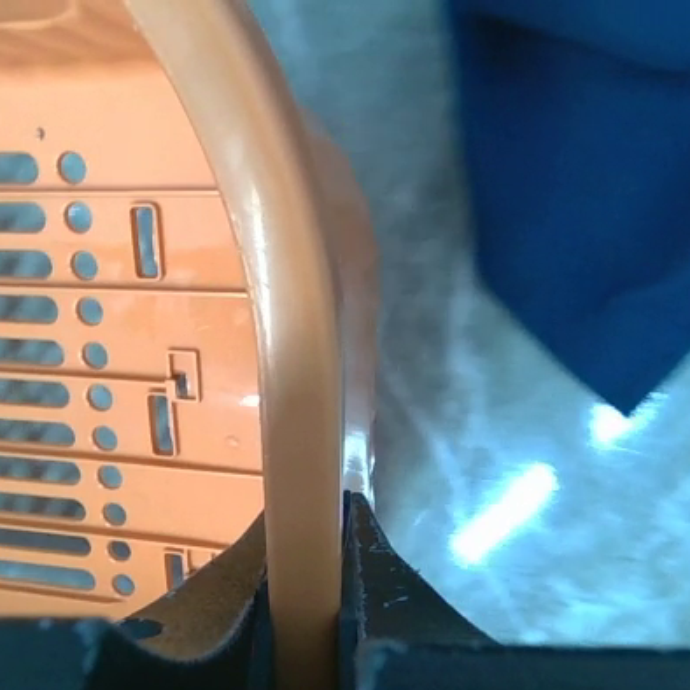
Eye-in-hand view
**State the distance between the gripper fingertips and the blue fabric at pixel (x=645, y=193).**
15.2 cm

